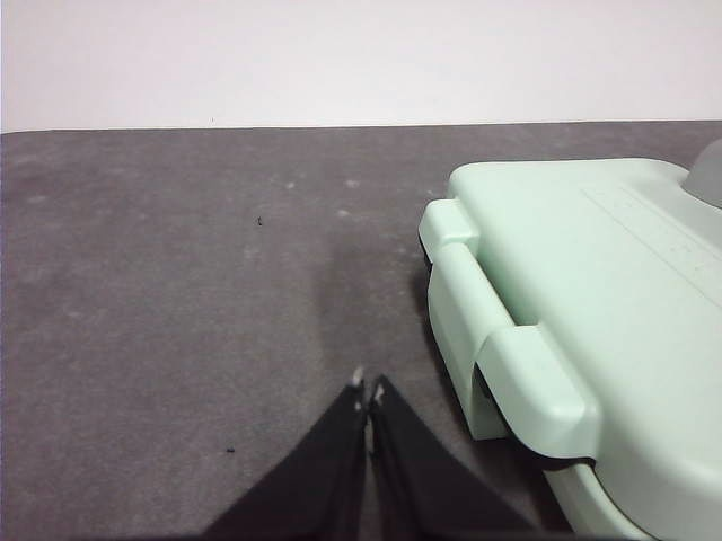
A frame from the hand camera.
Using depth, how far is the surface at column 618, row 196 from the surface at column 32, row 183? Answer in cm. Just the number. 52
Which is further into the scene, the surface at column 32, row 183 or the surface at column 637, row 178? surface at column 32, row 183
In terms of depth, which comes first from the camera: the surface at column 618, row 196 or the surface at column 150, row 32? surface at column 618, row 196
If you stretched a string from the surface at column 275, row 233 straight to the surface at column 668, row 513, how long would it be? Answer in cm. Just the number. 35
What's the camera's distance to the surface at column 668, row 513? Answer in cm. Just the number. 15
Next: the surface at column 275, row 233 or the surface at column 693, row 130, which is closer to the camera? surface at column 275, row 233
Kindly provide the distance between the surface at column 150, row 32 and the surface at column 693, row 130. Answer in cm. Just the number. 73
